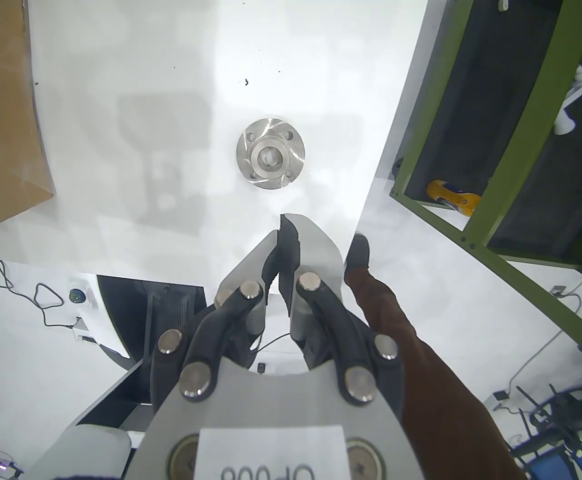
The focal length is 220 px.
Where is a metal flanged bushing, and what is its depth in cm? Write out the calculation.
Location: (269, 149)
Endpoints: (270, 118), (270, 188)
Size in pixels = 188 − 118 = 70 px
Physical size ≈ 5.6 cm
Distance = focal length × physical size ÷ size in pixels = 220 × 5.6 ÷ 70 = 17.6 cm
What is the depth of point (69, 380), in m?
1.39
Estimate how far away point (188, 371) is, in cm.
5.6
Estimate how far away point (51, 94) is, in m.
0.16
